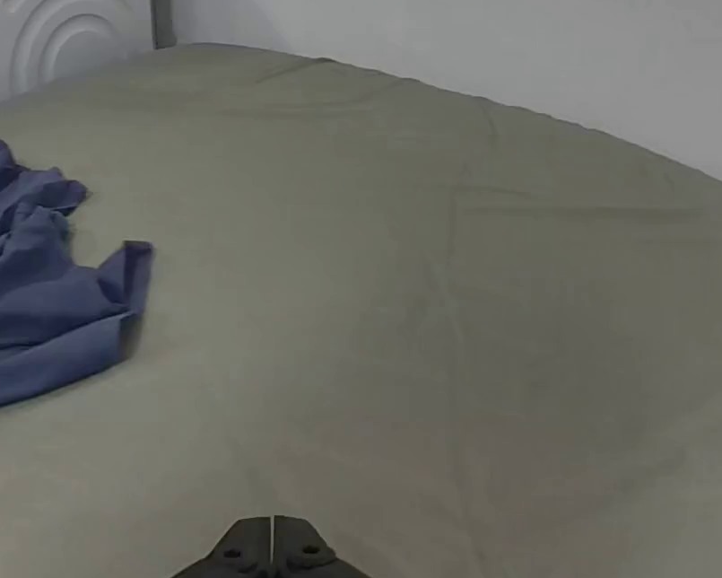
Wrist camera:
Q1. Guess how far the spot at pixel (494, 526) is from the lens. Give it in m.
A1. 0.264 metres

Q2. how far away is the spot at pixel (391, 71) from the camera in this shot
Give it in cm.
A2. 118.0 centimetres

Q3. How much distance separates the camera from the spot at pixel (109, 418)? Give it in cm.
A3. 28.6 centimetres

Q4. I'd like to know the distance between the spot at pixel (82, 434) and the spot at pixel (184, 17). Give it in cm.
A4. 144.0 centimetres

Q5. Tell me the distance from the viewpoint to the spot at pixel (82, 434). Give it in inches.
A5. 10.7 inches

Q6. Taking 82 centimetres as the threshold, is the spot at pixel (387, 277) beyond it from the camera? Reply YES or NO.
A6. NO

